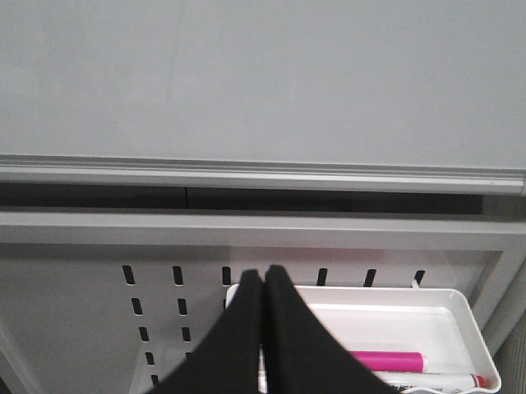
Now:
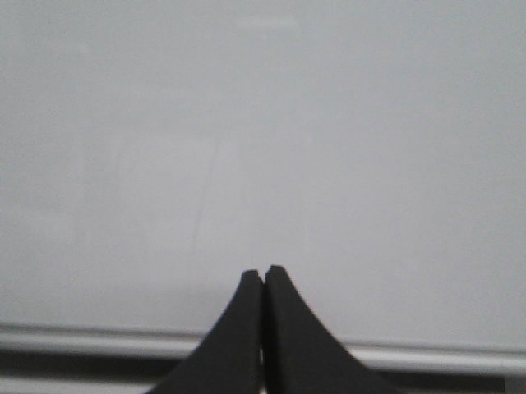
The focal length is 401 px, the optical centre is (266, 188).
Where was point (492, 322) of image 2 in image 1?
[489, 151]
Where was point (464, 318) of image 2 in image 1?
[459, 148]
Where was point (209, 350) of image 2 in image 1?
on the gripper
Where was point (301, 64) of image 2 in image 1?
out of view
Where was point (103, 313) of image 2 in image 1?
[63, 148]
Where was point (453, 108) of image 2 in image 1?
out of view
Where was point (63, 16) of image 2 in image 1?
out of view
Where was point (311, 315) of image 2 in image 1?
on the gripper
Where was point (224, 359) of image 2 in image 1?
on the gripper
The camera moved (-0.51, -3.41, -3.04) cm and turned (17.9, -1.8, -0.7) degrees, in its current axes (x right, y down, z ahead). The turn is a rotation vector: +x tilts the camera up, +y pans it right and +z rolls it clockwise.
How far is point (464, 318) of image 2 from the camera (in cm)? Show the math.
Same point in image 1: (459, 148)
Lens distortion: small
With the camera's turn undone = (459, 148) rotated by (-17.9, 1.8, 0.7) degrees = (478, 278)
Parallax in y = 278 - 318 = -40 px
Pixels from centre = 278 - 188 = 90 px
Depth = (focal length * move down - pixels from centre * move ahead) / parallax = (401 * (-3.41) - 90 * (-3.04)) / (-40) = (-1367.41 - (-273.6)) / (-40) = -1093.81 / (-40) = 27.3 cm
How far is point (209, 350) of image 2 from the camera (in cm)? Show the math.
Same point in image 1: it moves with the camera, so can't triangulate
Depth: about 7.4 cm
